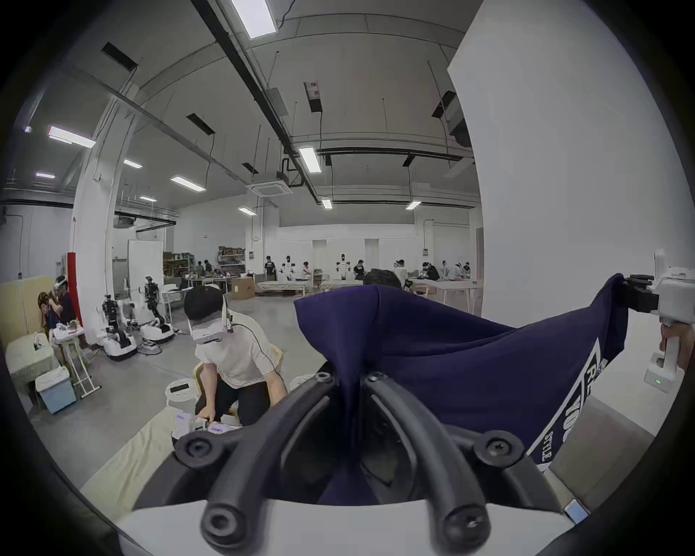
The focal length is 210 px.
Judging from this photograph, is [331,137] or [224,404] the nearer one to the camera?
[224,404]

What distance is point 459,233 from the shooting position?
24.562 ft

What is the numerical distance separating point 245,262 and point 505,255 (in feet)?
28.972

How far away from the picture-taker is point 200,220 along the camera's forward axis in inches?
303.56

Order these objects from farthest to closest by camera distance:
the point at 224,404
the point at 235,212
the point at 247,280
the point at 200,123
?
the point at 235,212
the point at 247,280
the point at 200,123
the point at 224,404

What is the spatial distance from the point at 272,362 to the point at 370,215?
308.24 inches

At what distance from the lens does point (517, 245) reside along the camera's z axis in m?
0.885

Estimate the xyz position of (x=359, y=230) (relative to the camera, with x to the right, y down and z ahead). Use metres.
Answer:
(0.463, -1.951, 8.089)

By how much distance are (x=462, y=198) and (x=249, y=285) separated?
354.76 inches

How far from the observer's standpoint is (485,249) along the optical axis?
3.979 feet

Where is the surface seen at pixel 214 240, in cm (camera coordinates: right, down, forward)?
(-591.3, -171.4, 783.4)

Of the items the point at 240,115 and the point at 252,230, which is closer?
the point at 240,115

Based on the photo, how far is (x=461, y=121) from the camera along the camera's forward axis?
7.040 ft

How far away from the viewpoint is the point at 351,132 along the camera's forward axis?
4.851 m

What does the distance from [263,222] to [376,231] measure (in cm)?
475.6

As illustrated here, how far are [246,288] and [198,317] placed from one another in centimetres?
688.9

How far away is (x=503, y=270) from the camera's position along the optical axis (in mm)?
1020

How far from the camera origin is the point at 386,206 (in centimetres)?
810.4

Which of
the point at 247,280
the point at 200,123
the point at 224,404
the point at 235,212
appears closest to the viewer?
the point at 224,404

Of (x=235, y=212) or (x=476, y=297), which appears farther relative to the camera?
(x=235, y=212)

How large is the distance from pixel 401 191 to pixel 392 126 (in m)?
3.781

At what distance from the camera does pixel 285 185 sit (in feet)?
15.965

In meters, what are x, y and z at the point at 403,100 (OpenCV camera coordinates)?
(1.358, -4.349, 3.662)
